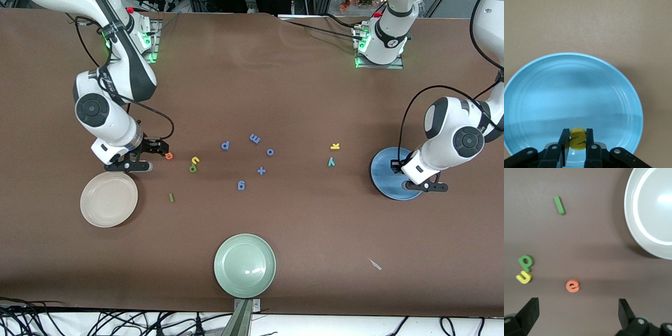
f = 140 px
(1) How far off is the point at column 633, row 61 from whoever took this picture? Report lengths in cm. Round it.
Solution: Close to 19 cm.
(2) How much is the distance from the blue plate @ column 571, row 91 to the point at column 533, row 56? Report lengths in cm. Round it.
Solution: 7 cm
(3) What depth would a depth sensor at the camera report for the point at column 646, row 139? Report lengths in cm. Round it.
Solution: Around 22 cm.
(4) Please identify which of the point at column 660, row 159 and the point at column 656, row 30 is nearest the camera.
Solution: The point at column 656, row 30 sits closer.
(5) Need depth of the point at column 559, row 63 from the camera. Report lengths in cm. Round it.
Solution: The point at column 559, row 63 sits about 18 cm away.
